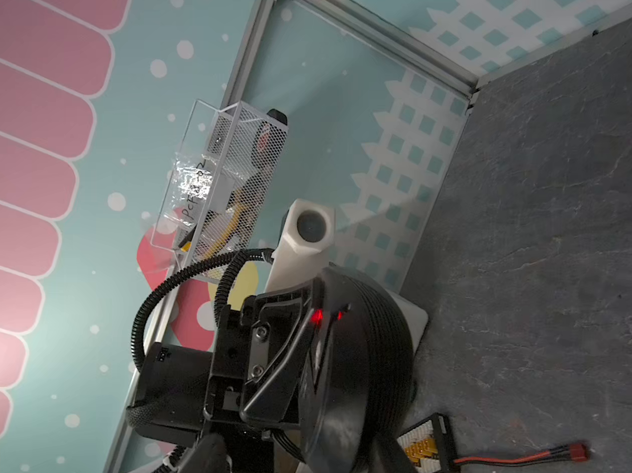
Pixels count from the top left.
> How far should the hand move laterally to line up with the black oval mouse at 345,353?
Right by 1.4 centimetres
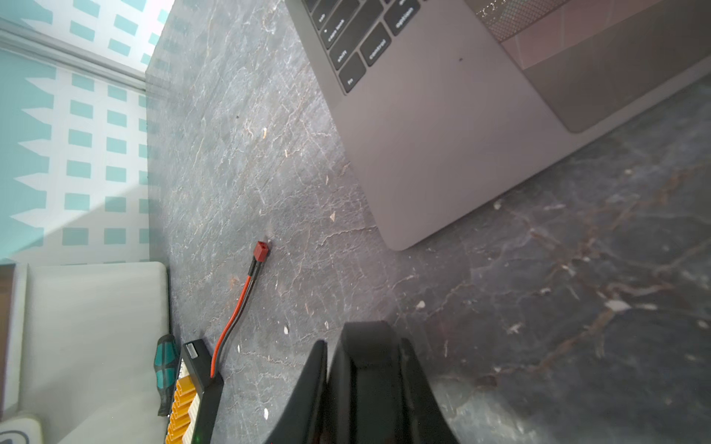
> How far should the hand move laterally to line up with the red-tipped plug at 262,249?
Left by 7.8 centimetres
